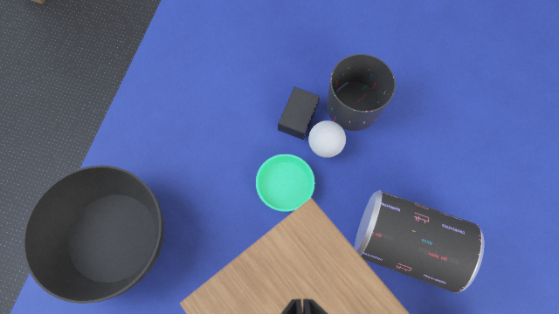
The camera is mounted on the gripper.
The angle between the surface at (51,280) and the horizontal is 77 degrees.
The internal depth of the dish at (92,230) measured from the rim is 52 millimeters.
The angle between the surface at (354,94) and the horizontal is 0 degrees.
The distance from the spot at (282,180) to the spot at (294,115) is 77 millimeters.
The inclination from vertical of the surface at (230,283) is 90 degrees.
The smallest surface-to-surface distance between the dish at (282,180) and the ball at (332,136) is 15 millimeters.
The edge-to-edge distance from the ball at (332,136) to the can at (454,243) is 61 millimeters.
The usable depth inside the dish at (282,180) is 12 millimeters.
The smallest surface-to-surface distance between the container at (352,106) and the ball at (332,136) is 8 millimeters.
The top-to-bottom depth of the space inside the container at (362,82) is 58 millimeters.
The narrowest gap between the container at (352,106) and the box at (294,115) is 9 millimeters.
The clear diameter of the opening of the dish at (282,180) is 62 millimeters.
